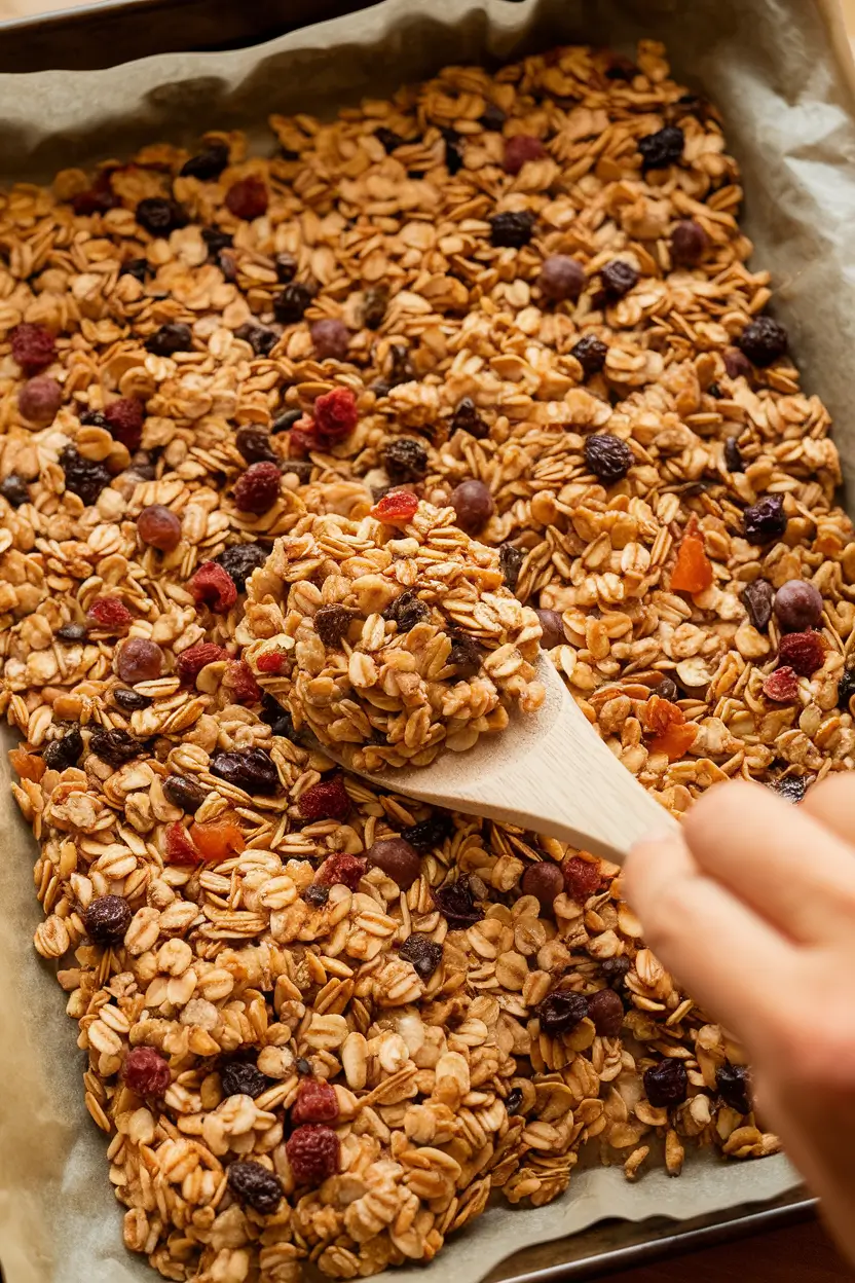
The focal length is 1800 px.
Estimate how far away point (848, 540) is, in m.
0.539
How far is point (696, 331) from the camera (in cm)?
55.6
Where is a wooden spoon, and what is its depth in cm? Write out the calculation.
Location: (543, 779)
Opposite edges: (322, 748), (675, 822)
Span in the image = sqrt((675 - 322)**2 + (822 - 748)**2) = 361 px
True span ~ 9.5 cm
Distance from the camera = focal length * true span / span in the image = 1800 * 9.5 / 361 = 47.4 cm
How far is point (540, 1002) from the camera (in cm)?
48.3
